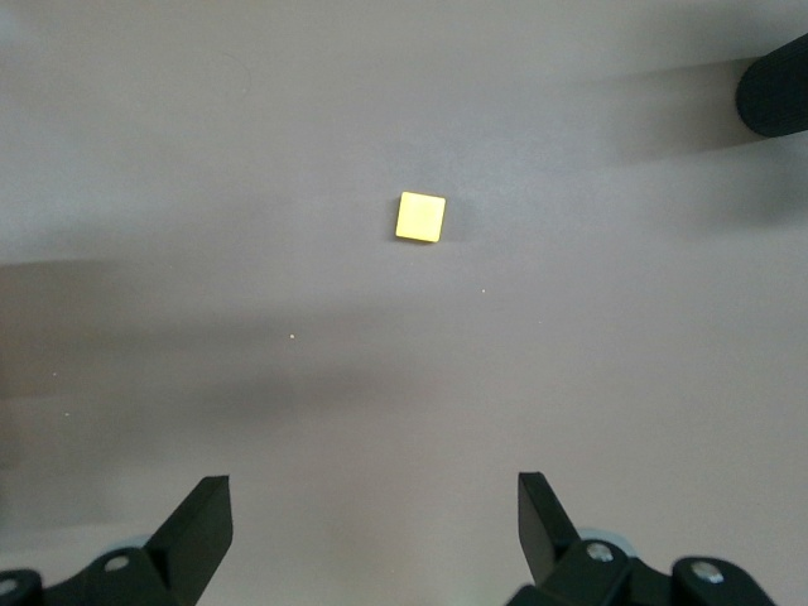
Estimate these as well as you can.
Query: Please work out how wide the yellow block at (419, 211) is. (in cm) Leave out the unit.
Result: 5
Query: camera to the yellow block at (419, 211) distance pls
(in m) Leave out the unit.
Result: 0.54
